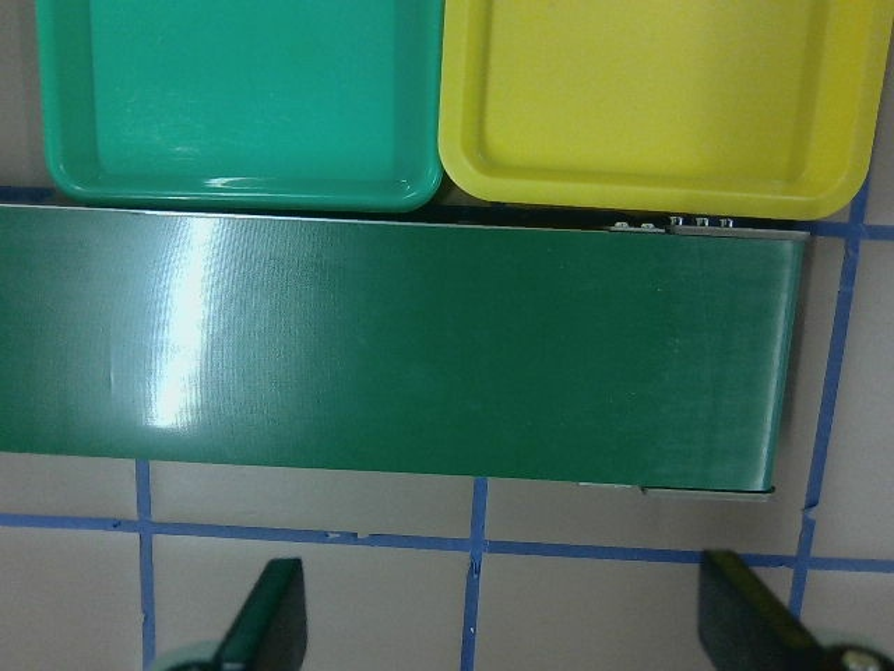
| the yellow tray at <672, 105> depth along approach from the gripper tips | 280 millimetres. |
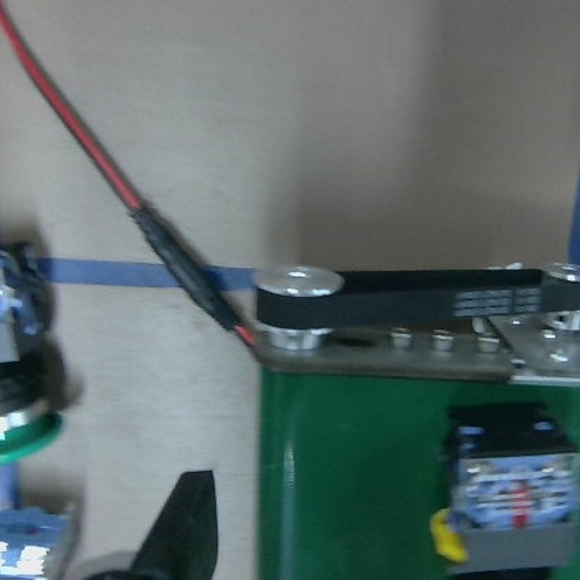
| the green tray at <353, 480> depth along approach from the gripper tips | 44 millimetres. |
